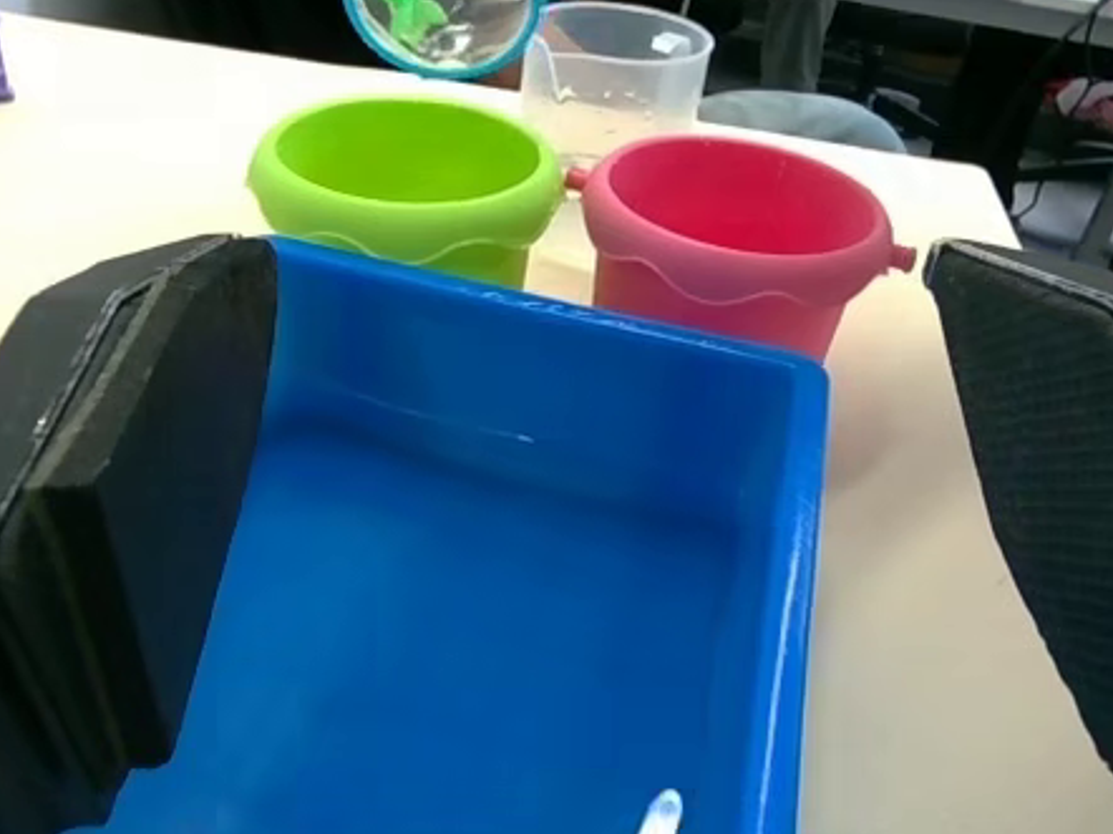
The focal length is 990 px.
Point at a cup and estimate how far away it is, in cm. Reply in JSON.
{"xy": [429, 185], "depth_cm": 44.3}
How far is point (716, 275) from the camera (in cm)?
34.5
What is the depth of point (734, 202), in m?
0.435
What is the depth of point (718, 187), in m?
0.433
